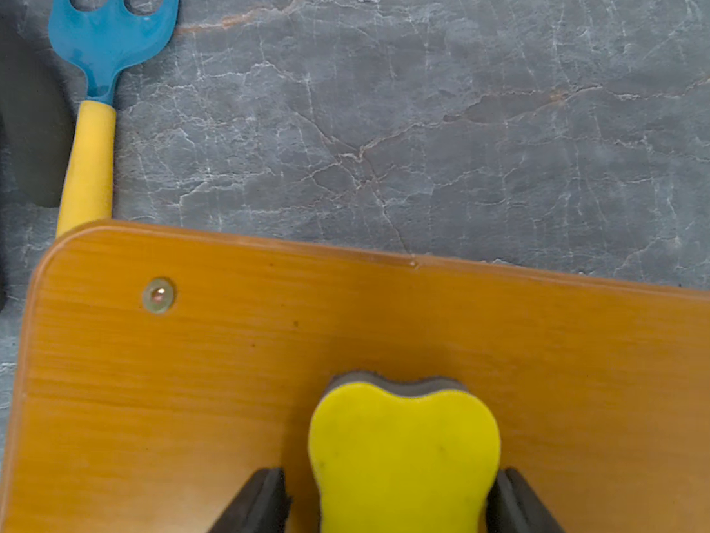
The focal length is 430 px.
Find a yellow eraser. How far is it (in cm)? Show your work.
Position in the image: (402, 456)
Edges: (321, 512), (480, 512)
Size in the image = 480 - 321 = 159 px
Physical size ≈ 3.0 cm
Distance = focal length * physical size / size in the image = 430 * 3.0 / 159 = 8.1 cm
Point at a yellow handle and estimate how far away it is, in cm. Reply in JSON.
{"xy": [89, 176], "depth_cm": 23.3}
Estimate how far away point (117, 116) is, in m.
0.25
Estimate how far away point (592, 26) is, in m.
0.27
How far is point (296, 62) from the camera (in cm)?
26.1
